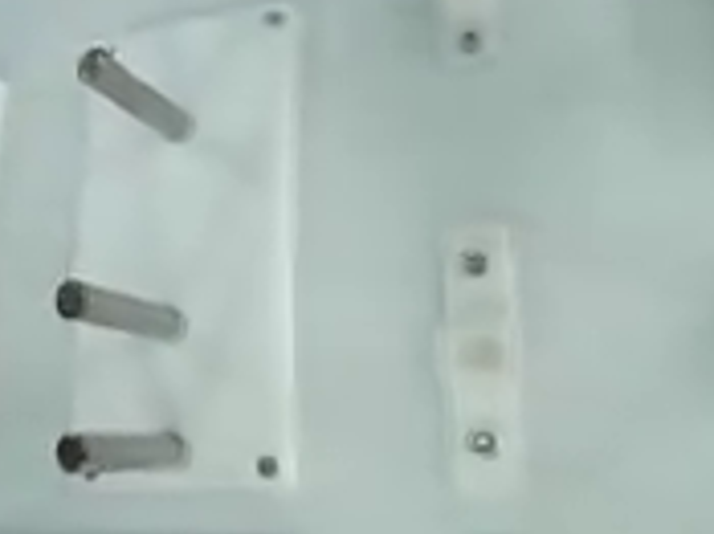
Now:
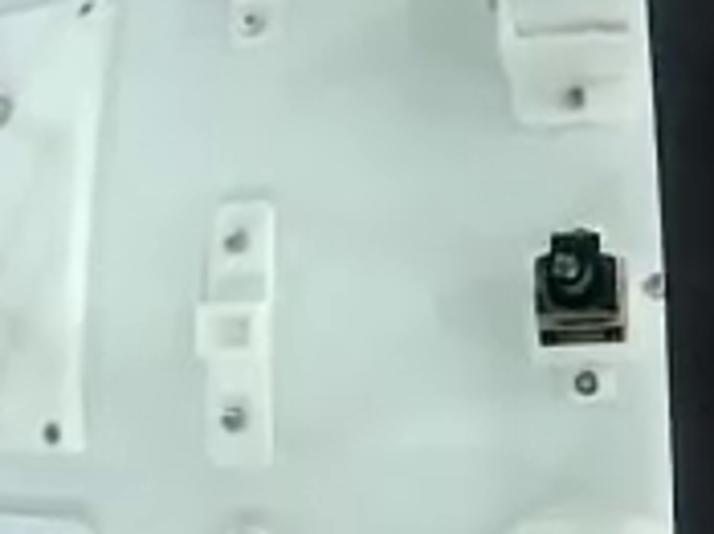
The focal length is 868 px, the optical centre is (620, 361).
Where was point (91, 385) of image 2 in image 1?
[306, 414]
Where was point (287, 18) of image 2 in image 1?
[502, 38]
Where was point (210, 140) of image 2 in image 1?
[431, 161]
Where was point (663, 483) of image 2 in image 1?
out of view
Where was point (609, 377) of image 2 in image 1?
out of view
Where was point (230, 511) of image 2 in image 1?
out of view
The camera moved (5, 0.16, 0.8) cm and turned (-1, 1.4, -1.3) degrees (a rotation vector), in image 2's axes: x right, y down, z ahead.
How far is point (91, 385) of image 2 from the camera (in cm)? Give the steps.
In image 1: (306, 414)
Lens distortion: too large to triangulate
Depth by eye ≈ 18.0 cm
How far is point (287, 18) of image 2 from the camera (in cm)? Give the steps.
In image 1: (502, 38)
Lens distortion: too large to triangulate
Depth by eye ≈ 18.8 cm
